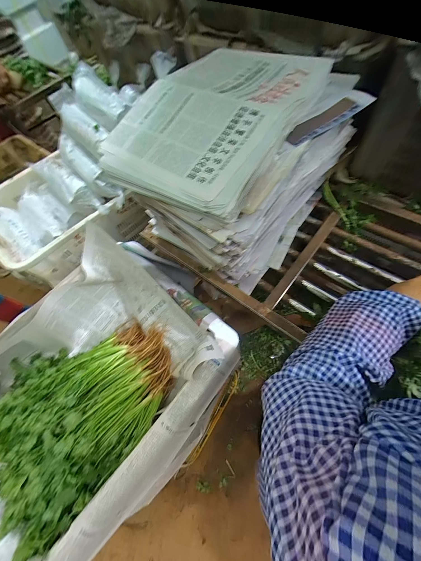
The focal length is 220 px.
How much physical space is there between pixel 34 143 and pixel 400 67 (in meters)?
1.58

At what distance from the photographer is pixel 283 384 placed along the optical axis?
261 millimetres

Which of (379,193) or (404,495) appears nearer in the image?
(404,495)

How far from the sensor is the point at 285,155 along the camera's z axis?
0.35m

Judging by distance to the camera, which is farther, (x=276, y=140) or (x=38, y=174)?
(x=38, y=174)

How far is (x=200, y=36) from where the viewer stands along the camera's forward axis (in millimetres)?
673

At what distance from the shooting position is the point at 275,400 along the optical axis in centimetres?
25.4

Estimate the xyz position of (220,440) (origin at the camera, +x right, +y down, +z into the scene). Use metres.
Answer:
(0.046, 0.768, 1.060)

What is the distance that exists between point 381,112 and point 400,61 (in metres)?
0.10

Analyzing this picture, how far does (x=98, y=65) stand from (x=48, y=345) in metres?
1.84

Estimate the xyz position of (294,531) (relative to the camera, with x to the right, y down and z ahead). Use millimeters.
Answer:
(51, 153, 135)

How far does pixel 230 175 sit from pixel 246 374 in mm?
1077

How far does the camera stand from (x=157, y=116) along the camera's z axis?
410 mm

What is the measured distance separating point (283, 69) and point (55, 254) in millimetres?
864

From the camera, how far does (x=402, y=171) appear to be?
0.67 metres

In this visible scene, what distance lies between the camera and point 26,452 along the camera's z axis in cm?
41.2

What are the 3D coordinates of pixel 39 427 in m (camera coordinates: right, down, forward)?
(-0.326, 0.280, 0.420)

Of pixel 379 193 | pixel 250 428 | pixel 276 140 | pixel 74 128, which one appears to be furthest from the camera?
pixel 250 428

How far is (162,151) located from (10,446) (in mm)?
614

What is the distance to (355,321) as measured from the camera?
32.1 cm

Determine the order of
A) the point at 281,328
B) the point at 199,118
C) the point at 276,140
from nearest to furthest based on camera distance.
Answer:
the point at 276,140 → the point at 199,118 → the point at 281,328

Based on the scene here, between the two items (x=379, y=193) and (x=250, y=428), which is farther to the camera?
(x=250, y=428)

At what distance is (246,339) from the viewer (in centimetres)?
125.8
